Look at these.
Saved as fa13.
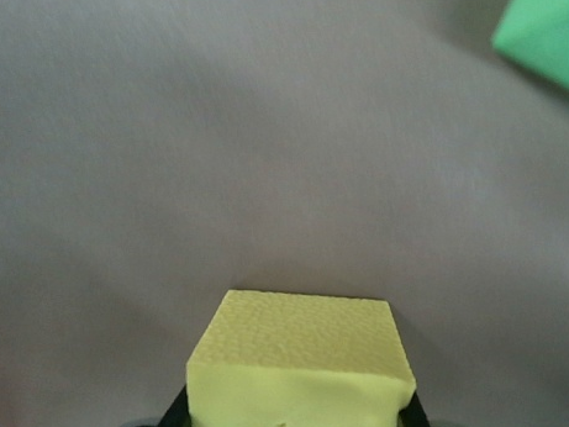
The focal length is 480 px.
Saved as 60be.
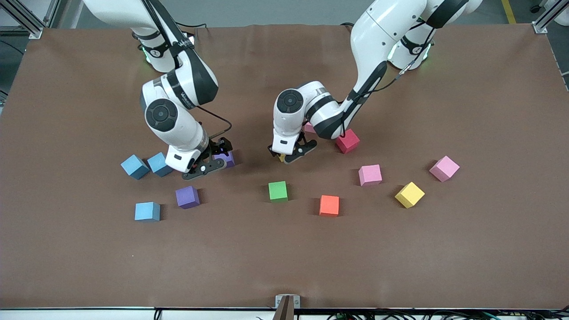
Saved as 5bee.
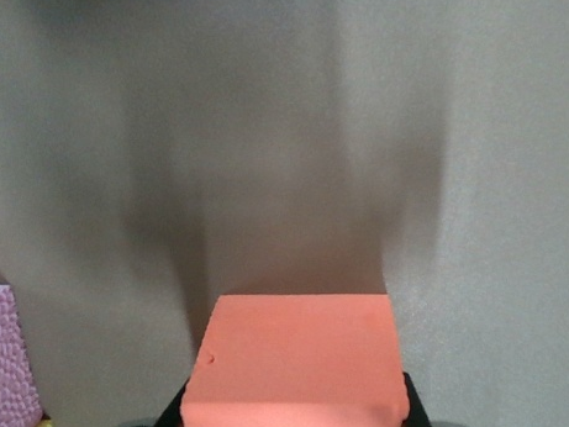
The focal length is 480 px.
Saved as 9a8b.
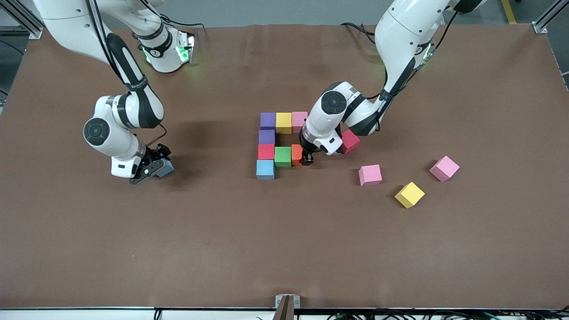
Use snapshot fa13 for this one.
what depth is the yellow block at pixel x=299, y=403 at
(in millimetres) approx. 127 mm
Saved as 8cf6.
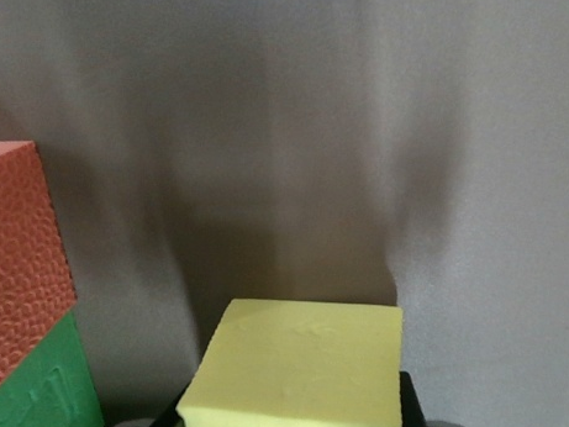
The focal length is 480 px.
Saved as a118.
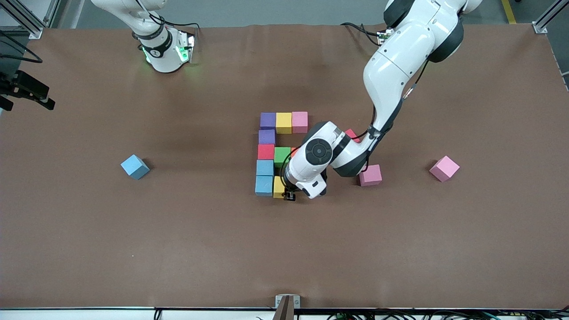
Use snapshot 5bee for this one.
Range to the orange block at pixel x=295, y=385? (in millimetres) approx. 125 mm
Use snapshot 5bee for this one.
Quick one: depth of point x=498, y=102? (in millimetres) approx. 147 mm
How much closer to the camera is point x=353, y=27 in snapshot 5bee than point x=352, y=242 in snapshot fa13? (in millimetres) 31 mm
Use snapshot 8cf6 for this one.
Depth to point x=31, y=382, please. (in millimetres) approx. 159 mm
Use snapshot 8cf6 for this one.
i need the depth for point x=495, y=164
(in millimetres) approx. 149 mm
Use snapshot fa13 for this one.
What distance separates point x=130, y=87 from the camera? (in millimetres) approx. 172 mm
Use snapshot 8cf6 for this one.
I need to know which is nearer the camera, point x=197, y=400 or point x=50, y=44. point x=197, y=400
